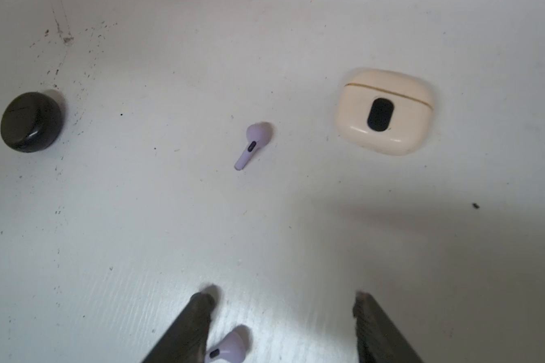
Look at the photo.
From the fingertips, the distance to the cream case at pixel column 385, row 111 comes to 11.4 cm.
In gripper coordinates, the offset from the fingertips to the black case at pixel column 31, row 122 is 20.3 cm left, 1.1 cm up and 14.6 cm forward.
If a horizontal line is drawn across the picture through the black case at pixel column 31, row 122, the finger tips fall below it.
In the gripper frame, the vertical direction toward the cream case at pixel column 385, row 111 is up.
